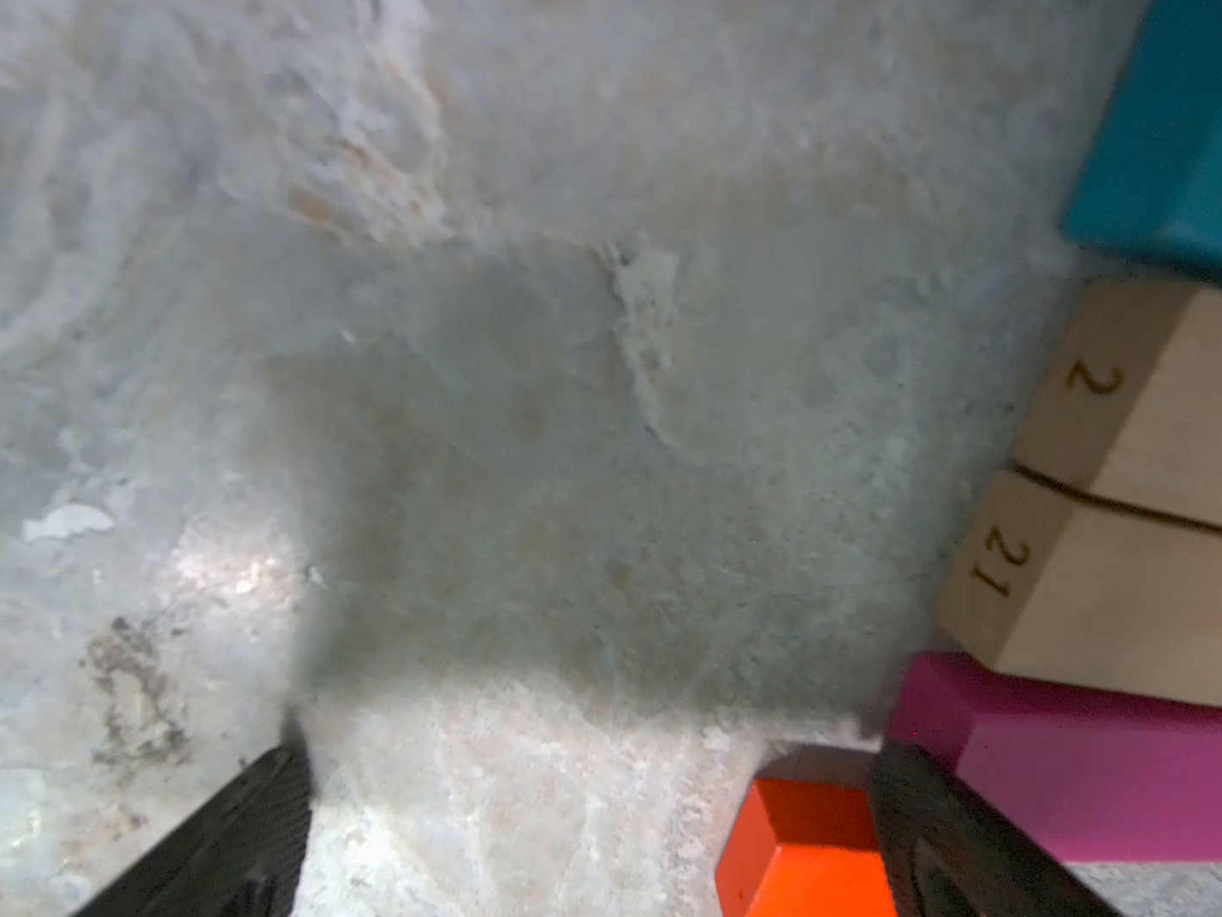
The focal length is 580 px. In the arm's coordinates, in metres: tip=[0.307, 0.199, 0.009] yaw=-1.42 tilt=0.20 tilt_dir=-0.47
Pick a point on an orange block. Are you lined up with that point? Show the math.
Orange block: at (802, 879)
Going straight down, the gripper lands at: (583, 780)
Offset right in the image ≈ 0.036 m
Offset up in the image ≈ -0.011 m
Image right, in the arm's axes = (cos(yaw), sin(yaw)) = (cos(-1.42), sin(-1.42)) = (0.150, -0.989)
Image up, in the arm's axes = (-sin(yaw), cos(yaw)) = (0.989, 0.150)
Move = offset right × image right + offset up × image up = 0.036 × (0.150, -0.989) + (-0.011) × (0.989, 0.150) = (-0.005, -0.037) m
Target = tip + move = (0.307, 0.199) + (-0.005, -0.037) = (0.302, 0.162) m
Distance to move = √((-0.005)² + (-0.037)²) = 0.037 m
Lined up (within 0.02 m)? 0.037 ≥ 0.02, so no
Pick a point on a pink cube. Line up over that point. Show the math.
Pink cube: at (1121, 777)
Going straight down, the gripper lands at: (583, 780)
Offset right in the image ≈ 0.083 m
Offset up in the image ≈ 0.010 m
Image right, in the arm's axes = (cos(yaw), sin(yaw)) = (cos(-1.42), sin(-1.42)) = (0.150, -0.989)
Image up, in the arm's axes = (-sin(yaw), cos(yaw)) = (0.989, 0.150)
Move = offset right × image right + offset up × image up = 0.083 × (0.150, -0.989) + 0.010 × (0.989, 0.150) = (0.022, -0.081) m
Target = tip + move = (0.307, 0.199) + (0.022, -0.081) = (0.329, 0.118) m
Distance to move = √(0.022² + (-0.081)²) = 0.084 m
Lined up before moving (within 0.02 m)? 0.084 ≥ 0.02, so no
